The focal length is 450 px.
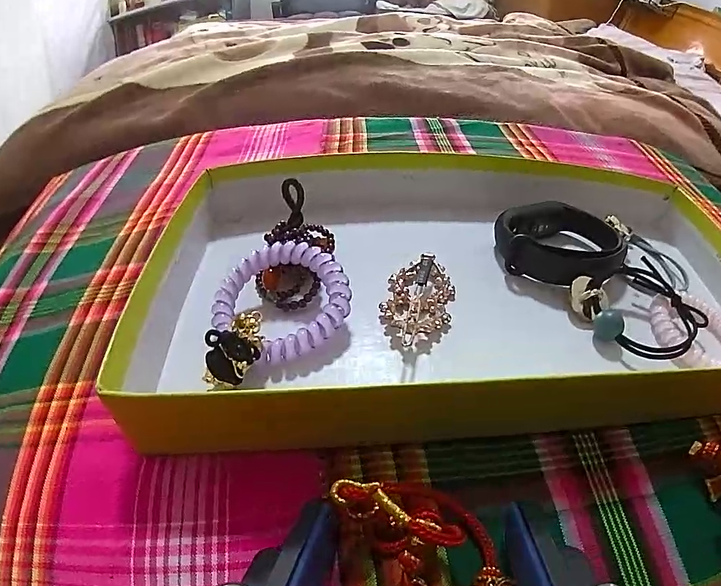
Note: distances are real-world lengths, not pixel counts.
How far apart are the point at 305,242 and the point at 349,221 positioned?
0.200ft

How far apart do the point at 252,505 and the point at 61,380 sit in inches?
4.36

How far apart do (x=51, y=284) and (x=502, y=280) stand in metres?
0.242

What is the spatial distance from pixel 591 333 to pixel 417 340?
0.074 meters

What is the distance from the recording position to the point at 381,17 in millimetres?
1241

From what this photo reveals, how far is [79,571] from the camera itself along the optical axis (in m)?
0.101

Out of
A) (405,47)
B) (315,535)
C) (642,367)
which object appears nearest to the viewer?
(315,535)

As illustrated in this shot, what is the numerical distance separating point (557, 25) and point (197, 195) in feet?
5.403

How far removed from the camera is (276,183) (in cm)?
23.3

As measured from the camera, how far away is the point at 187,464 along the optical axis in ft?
0.432

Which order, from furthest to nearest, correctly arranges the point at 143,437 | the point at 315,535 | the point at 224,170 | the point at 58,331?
the point at 224,170
the point at 58,331
the point at 143,437
the point at 315,535

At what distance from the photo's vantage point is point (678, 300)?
171 millimetres

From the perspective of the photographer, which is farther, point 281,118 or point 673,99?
point 673,99

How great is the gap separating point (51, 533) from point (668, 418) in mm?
228

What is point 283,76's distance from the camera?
697 millimetres

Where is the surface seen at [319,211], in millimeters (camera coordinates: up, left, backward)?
(44, 23, -240)

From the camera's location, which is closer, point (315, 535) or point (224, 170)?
point (315, 535)

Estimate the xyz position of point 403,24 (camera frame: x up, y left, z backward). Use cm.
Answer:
(82.8, -9.4, -119.2)

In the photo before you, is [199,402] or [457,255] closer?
[199,402]

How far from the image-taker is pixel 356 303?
185 mm

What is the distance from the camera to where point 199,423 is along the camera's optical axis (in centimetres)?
12.1

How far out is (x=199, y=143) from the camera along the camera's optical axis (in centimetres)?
34.5

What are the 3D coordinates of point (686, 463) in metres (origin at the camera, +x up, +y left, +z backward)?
(-0.056, -0.117, -0.122)
